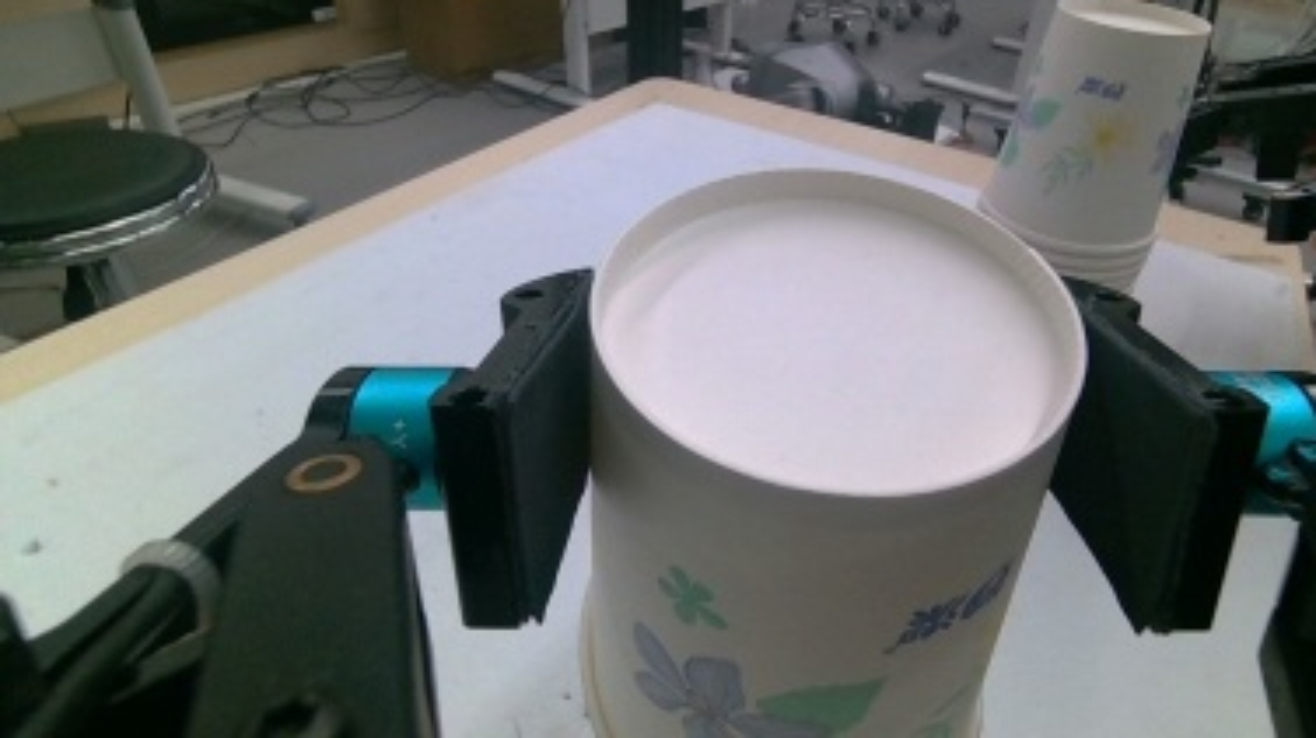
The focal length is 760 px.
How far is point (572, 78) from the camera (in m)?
2.279
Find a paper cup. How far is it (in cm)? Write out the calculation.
Pixel: (1072, 190)
Endpoints: (1060, 239), (1129, 0)
Apparent size = √((1129 − 1060)² + (239 − 0)²) = 249 px
Actual size ≈ 9.8 cm
Depth = focal length × actual size ÷ apparent size = 760 × 9.8 ÷ 249 = 29.9 cm
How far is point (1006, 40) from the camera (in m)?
3.305
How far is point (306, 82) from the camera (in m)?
2.339
